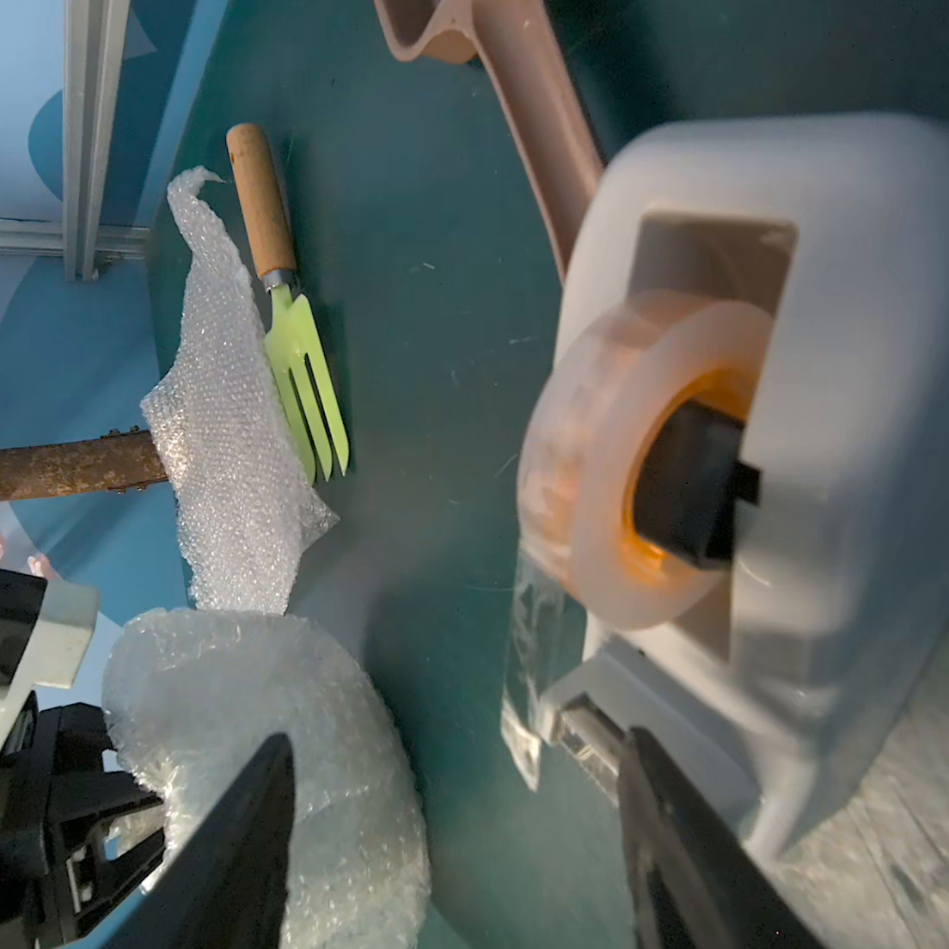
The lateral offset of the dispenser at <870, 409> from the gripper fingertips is 1.9 inches to the right.
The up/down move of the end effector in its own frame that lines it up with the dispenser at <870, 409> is 2.5 inches up.
